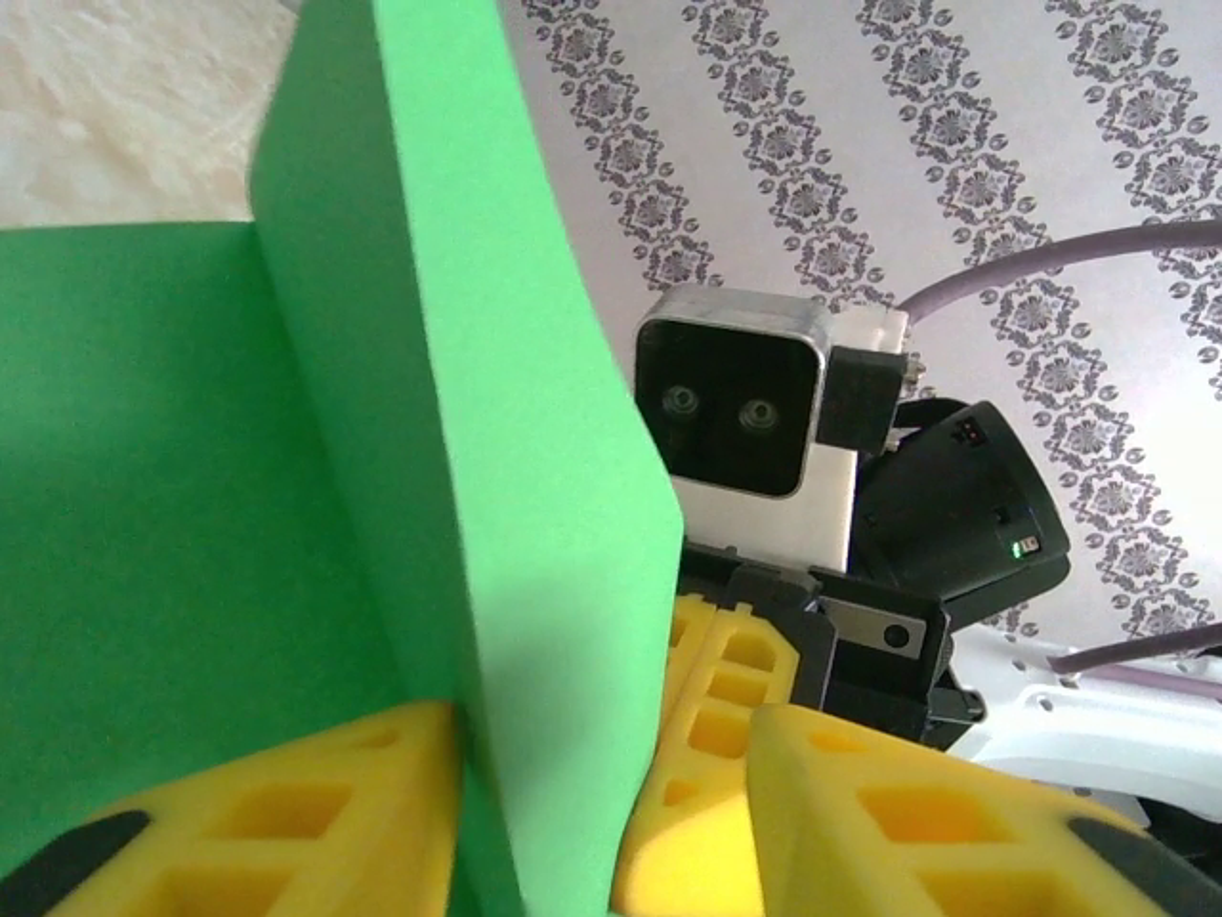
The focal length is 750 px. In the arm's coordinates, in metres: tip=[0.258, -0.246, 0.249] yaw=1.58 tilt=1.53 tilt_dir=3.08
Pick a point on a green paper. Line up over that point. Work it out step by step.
Green paper: pixel (503, 476)
Going straight down, the gripper lands at: (558, 755)
Error right in the picture ~ -0.036 m
Error up in the picture ~ 0.004 m
Picture right, in the arm's axes = (cos(yaw), sin(yaw)) = (cos(1.58), sin(1.58)) = (-0.009, 1.000)
Picture up, in the arm's axes = (-sin(yaw), cos(yaw)) = (-1.000, -0.009)
Move = error right * picture right + error up * picture up = -0.036 * (-0.009, 1.000) + 0.004 * (-1.000, -0.009) = (-0.004, -0.036) m
Goal = tip + move = (0.258, -0.246) + (-0.004, -0.036) = (0.254, -0.282) m
Distance to move = sqrt((-0.004)**2 + (-0.036)**2) = 0.036 m
Lined up before the move (within 0.02 m)? 0.036 >= 0.02, so no
